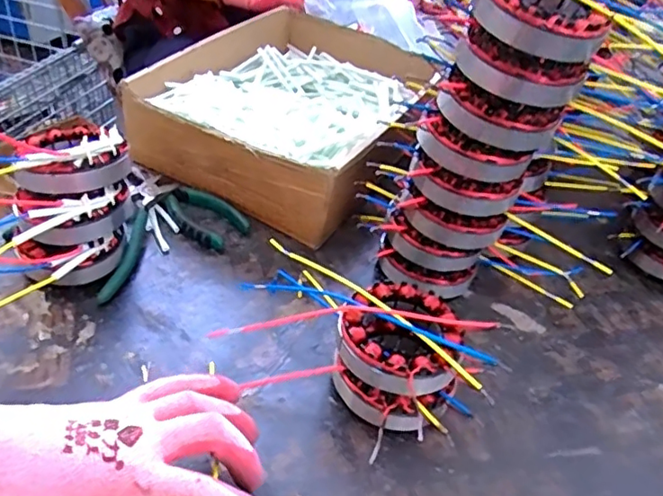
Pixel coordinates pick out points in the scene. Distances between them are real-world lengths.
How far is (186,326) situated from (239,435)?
5.74 inches

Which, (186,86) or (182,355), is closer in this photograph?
(182,355)

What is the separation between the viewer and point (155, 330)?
1.446 ft

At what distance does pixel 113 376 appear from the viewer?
1.342ft

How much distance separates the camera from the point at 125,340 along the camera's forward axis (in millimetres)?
432

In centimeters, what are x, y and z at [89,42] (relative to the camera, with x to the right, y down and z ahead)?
(-44.1, -37.5, 101.9)

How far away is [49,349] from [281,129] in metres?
0.282

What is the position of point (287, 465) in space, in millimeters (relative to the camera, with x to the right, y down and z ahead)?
(-29, 142, 379)

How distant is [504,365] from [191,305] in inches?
10.07

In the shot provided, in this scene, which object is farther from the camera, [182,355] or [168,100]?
[168,100]

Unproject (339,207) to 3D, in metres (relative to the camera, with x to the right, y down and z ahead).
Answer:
(0.007, -0.039, 0.541)

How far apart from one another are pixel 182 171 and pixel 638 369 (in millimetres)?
444

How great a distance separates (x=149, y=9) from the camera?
868 millimetres

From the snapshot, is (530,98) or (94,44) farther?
(94,44)

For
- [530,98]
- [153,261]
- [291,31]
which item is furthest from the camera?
[291,31]

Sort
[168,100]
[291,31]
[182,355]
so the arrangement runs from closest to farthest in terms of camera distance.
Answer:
[182,355] < [168,100] < [291,31]

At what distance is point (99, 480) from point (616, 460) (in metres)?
0.349

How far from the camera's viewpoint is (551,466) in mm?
412

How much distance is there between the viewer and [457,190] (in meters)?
0.439

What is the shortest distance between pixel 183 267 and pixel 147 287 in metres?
0.037

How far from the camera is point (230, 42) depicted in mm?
670

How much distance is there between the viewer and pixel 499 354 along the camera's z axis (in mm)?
484

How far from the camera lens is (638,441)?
1.440 ft
